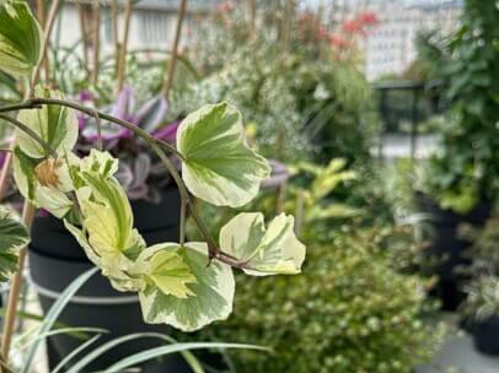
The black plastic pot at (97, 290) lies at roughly 1.37 metres from the camera.
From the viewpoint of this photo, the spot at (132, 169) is 1.34 metres away.
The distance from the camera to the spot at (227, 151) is 0.79 metres.
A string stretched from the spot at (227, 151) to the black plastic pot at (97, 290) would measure 0.60 metres.
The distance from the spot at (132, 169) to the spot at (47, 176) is 0.52 metres.
